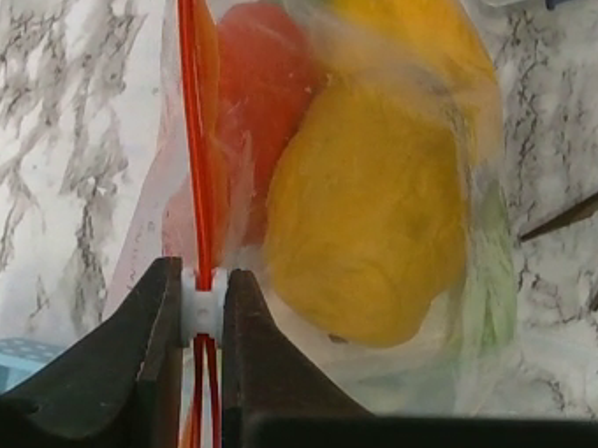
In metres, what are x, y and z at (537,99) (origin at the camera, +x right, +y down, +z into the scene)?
(0.118, -0.062, 0.352)

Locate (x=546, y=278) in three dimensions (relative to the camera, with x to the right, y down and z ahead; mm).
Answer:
(119, 26, 347)

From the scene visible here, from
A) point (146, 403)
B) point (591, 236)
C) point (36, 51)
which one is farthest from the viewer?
point (36, 51)

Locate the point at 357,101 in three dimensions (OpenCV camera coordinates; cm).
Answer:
(1.8, -4.0, 22.3)

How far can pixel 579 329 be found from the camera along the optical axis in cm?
34.3

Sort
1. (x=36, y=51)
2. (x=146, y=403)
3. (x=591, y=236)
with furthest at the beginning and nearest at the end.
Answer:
(x=36, y=51), (x=591, y=236), (x=146, y=403)

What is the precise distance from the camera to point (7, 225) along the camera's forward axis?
409 millimetres

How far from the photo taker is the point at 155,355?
9.2 cm

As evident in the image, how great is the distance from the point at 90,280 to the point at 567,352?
0.256 m

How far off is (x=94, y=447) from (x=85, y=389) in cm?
4.1

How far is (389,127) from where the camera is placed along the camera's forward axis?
22.1 cm

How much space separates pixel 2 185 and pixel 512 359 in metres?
0.307

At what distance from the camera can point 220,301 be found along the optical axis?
0.121m

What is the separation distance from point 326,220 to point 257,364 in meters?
0.122

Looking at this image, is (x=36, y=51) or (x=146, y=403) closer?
(x=146, y=403)

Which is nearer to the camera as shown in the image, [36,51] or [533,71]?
[533,71]

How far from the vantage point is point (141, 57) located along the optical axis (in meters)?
0.397

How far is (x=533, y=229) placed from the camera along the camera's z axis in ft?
1.137

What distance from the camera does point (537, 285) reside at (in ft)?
1.141

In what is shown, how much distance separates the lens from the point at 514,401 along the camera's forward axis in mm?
347

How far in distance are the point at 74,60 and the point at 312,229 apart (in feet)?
0.856

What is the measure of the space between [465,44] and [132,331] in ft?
0.653
